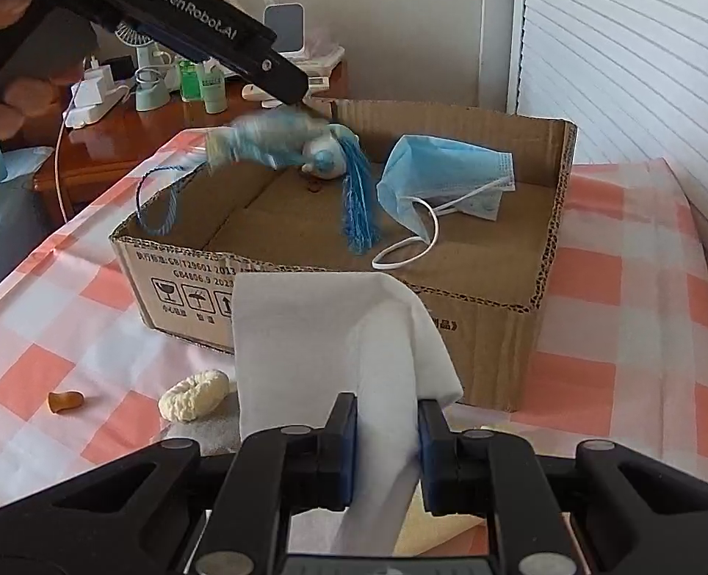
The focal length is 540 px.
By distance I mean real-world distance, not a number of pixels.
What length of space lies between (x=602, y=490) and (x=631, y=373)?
10.02 inches

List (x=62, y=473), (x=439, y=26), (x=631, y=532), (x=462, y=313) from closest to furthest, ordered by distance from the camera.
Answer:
(x=631, y=532)
(x=462, y=313)
(x=62, y=473)
(x=439, y=26)

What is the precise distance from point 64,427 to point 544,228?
36.1 centimetres

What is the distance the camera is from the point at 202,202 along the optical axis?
39.1 cm

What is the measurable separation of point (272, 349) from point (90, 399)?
0.213 meters

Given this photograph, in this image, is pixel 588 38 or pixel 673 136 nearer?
pixel 673 136

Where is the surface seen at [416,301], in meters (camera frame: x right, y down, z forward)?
(0.018, 0.004, 0.161)

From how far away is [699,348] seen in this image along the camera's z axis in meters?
0.300

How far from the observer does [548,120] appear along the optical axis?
16.16 inches

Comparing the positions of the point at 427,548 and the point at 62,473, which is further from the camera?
the point at 62,473

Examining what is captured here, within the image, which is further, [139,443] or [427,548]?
[139,443]

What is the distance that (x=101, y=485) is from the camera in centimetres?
7.6

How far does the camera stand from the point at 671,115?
47.1 centimetres

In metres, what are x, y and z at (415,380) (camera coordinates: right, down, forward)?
(0.016, 0.024, 0.143)

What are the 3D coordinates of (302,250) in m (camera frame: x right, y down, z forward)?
(-0.037, -0.027, 0.393)

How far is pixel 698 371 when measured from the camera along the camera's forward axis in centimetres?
28.5

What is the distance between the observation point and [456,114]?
1.431 ft

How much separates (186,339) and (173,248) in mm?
80

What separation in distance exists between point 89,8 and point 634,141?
0.583m

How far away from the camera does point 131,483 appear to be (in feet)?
0.263

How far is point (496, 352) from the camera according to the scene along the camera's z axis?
25.0 centimetres

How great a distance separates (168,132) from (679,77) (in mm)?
685

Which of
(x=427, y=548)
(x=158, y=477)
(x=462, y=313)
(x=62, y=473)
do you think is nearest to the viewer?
(x=158, y=477)
